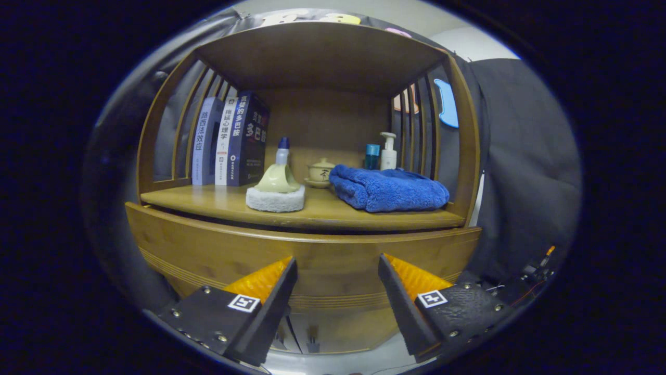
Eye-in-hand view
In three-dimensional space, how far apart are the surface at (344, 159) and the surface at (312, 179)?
16.4 cm.
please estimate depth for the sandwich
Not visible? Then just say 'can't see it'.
can't see it
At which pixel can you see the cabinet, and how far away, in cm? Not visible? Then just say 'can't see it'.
(208, 250), 12.6 cm
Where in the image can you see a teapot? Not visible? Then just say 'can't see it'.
(321, 170)
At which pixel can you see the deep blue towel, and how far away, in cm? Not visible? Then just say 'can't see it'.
(387, 188), 20.3 cm
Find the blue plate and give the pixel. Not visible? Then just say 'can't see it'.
can't see it
